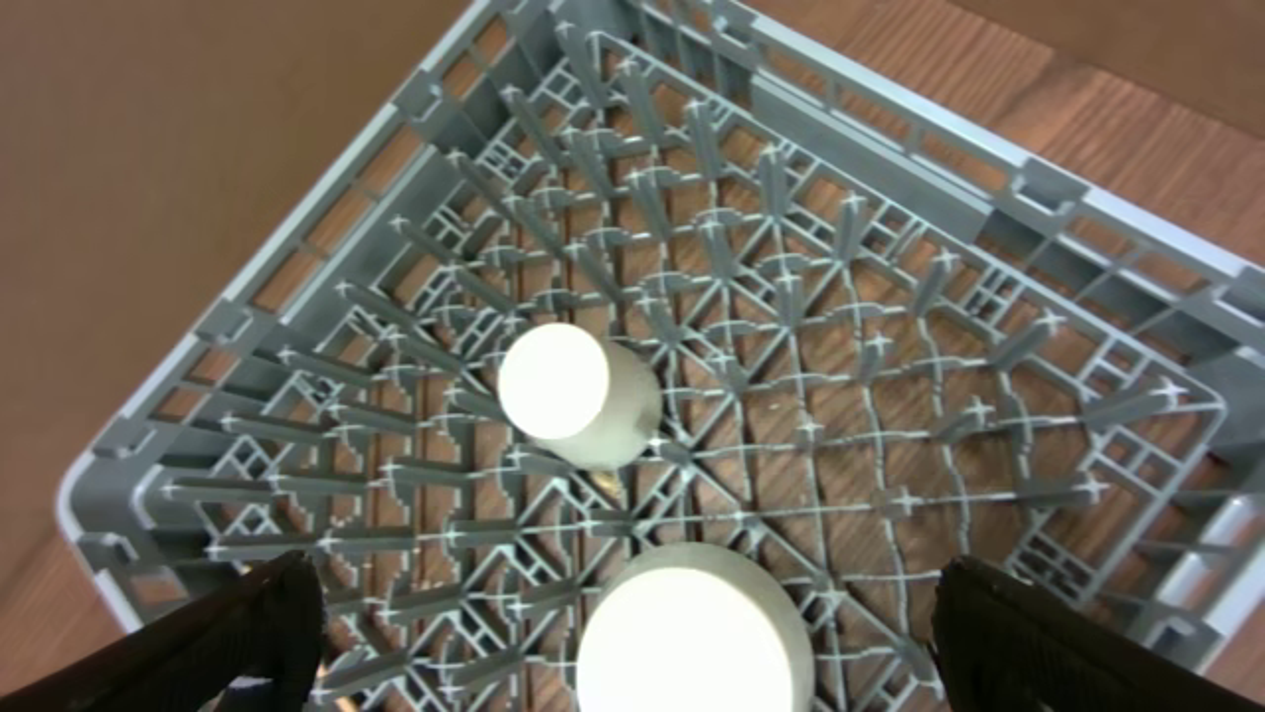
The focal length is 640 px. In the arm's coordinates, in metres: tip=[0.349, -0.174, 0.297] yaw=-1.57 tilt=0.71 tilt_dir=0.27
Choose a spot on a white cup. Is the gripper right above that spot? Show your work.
White cup: pixel (578, 386)
Where the gripper would land: (739, 535)
Gap right in the image ≈ -0.068 m
Gap up in the image ≈ 0.070 m
Image right, in the arm's axes = (cos(yaw), sin(yaw)) = (cos(-1.57), sin(-1.57)) = (0.001, -1.000)
Image up, in the arm's axes = (-sin(yaw), cos(yaw)) = (1.000, 0.001)
Move = gap right · image right + gap up · image up = -0.068 · (0.001, -1.000) + 0.070 · (1.000, 0.001) = (0.070, 0.068) m
Goal = tip + move = (0.349, -0.174) + (0.070, 0.068) = (0.419, -0.106) m
Distance to move = √(0.070² + 0.068²) = 0.098 m
Lined up (within 0.02 m)? 0.098 ≥ 0.02, so no
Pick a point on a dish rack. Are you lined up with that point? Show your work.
Dish rack: pixel (951, 347)
Where the gripper would land: (739, 535)
Gap right in the image ≈ 0.126 m
Gap up in the image ≈ 0.107 m
Image right, in the arm's axes = (cos(yaw), sin(yaw)) = (cos(-1.57), sin(-1.57)) = (0.001, -1.000)
Image up, in the arm's axes = (-sin(yaw), cos(yaw)) = (1.000, 0.001)
Move = gap right · image right + gap up · image up = 0.126 · (0.001, -1.000) + 0.107 · (1.000, 0.001) = (0.107, -0.126) m
Goal = tip + move = (0.349, -0.174) + (0.107, -0.126) = (0.456, -0.300) m
Distance to move = √(0.107² + (-0.126)²) = 0.165 m
Lined up (within 0.02 m)? 0.165 ≥ 0.02, so no
